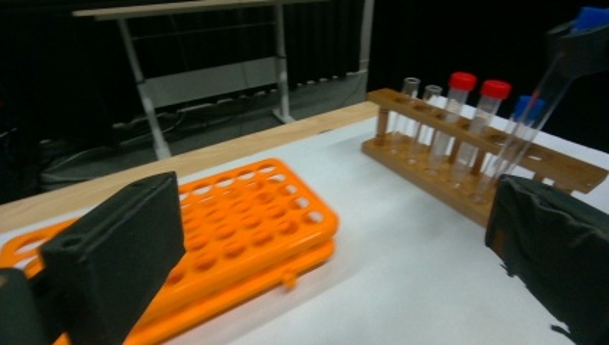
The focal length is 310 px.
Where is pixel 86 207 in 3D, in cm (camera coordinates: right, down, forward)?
(-26.8, 4.2, 38.0)

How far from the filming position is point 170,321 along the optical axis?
0.21 meters

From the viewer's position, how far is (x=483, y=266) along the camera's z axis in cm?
27.2

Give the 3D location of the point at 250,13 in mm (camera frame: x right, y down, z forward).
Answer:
(-335, -992, 1932)

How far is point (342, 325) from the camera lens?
23.2 centimetres

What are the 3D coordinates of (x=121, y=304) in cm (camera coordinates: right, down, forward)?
(-3.8, 2.7, 6.5)

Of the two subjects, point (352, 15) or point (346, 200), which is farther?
point (352, 15)

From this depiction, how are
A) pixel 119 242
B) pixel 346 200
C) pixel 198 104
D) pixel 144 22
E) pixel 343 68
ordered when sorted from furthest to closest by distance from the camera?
1. pixel 343 68
2. pixel 198 104
3. pixel 144 22
4. pixel 346 200
5. pixel 119 242

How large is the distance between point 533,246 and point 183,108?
2.24 meters

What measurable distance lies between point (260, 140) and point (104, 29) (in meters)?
1.74

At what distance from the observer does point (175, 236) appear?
0.09m

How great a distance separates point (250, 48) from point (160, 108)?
715mm

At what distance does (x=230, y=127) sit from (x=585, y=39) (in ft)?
6.17

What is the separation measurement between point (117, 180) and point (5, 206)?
5.00 inches

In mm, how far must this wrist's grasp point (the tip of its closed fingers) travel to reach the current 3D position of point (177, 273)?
156

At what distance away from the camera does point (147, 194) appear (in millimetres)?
74

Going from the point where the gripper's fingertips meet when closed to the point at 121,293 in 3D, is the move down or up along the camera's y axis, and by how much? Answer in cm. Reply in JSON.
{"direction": "down", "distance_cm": 1.8}

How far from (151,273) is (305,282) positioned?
20.5 centimetres

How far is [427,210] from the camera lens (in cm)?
33.5

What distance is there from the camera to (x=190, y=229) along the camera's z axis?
0.26 meters

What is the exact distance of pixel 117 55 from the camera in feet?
5.91

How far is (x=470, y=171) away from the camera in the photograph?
364 millimetres

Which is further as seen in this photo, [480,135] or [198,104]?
[198,104]

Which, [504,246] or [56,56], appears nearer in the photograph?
[504,246]

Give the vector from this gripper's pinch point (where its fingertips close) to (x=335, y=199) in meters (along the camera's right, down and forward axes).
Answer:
(0.025, 0.022, 0.242)

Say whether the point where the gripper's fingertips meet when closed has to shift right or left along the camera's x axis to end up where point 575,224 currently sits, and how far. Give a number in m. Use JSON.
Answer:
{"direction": "right", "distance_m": 0.045}

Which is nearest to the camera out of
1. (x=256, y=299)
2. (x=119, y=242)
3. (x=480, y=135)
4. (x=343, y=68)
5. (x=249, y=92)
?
(x=119, y=242)
